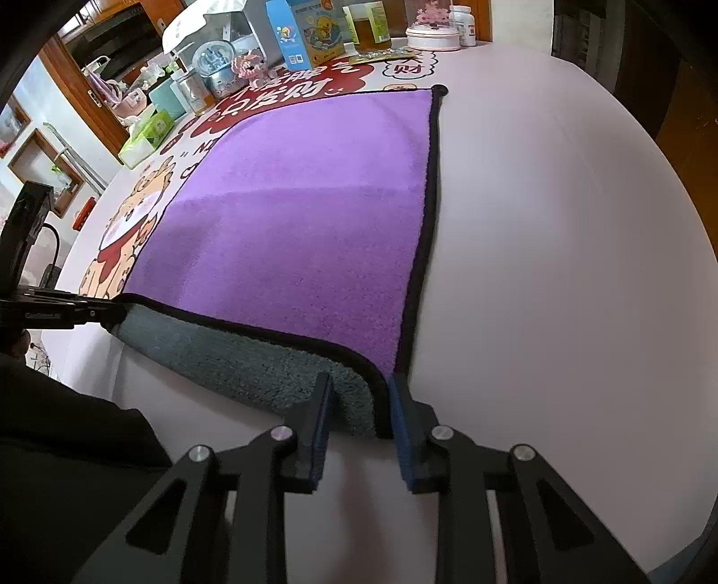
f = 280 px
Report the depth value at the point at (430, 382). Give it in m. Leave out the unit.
0.13

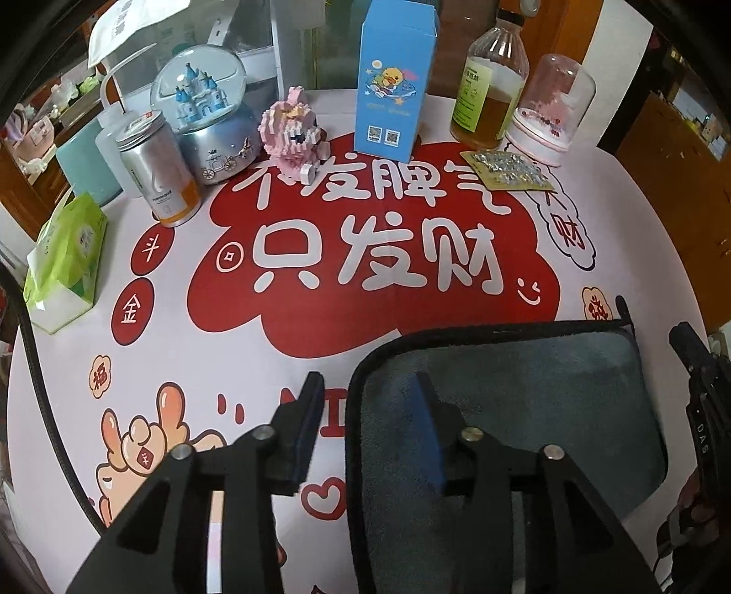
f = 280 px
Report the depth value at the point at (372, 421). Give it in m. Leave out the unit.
0.16

